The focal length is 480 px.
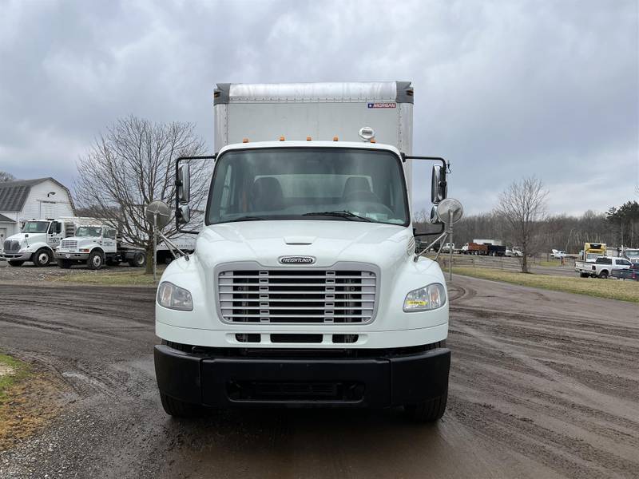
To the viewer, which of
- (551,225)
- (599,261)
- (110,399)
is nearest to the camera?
(110,399)

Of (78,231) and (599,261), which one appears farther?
(599,261)

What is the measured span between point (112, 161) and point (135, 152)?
3.14ft

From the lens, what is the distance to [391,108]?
584 cm

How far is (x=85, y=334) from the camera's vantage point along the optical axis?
803 cm

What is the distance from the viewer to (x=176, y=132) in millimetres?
19891

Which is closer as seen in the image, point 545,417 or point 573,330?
point 545,417

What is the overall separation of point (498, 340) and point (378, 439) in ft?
16.2

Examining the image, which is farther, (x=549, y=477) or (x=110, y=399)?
(x=110, y=399)

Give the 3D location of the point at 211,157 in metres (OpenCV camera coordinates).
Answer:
(-1.21, -0.91, 5.33)

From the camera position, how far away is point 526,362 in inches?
257

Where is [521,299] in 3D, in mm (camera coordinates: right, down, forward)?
(6202, 1854, 14695)

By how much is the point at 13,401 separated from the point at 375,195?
3.98 meters

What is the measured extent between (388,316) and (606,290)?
17083 mm

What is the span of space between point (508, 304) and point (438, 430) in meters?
10.3

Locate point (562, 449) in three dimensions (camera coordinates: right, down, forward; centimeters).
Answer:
(186, 161, 366)

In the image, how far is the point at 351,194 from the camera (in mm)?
4527

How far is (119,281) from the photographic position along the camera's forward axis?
18406mm

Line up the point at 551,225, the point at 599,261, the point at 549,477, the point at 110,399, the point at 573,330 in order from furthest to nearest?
the point at 551,225, the point at 599,261, the point at 573,330, the point at 110,399, the point at 549,477

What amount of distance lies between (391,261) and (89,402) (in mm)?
3253

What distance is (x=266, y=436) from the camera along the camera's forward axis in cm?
385

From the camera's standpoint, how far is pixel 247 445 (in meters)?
3.69

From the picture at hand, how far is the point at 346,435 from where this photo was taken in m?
3.89
